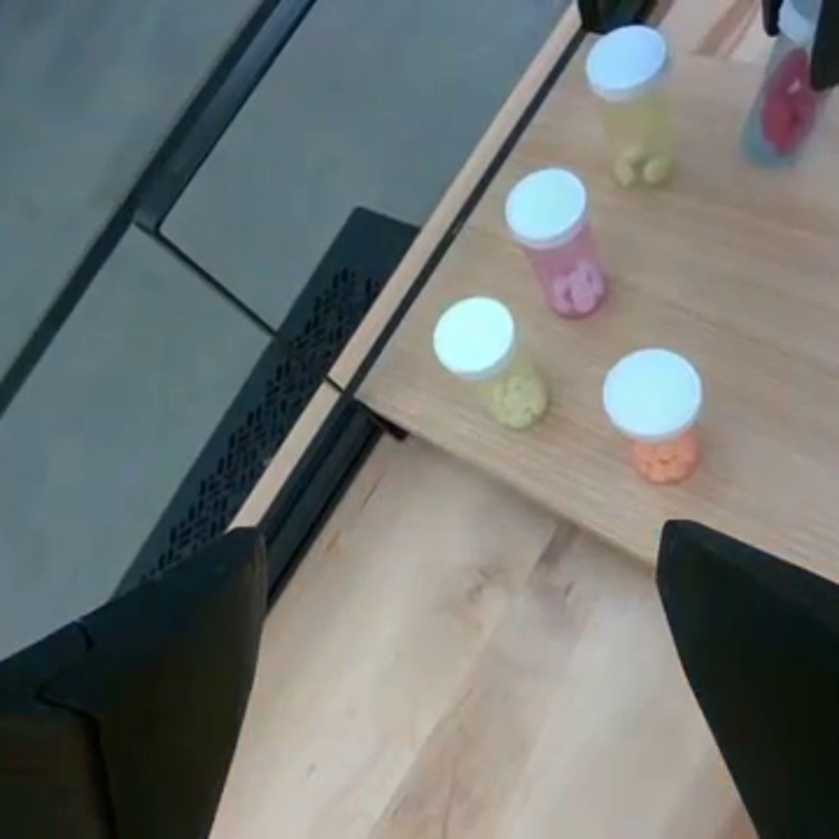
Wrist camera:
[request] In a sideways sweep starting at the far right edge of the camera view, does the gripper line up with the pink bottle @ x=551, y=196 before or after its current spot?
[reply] before
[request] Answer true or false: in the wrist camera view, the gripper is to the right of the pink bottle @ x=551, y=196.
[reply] false
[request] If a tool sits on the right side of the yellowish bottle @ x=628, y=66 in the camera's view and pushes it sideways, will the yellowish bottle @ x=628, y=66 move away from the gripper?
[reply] no
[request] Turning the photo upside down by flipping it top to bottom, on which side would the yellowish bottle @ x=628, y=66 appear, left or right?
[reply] right
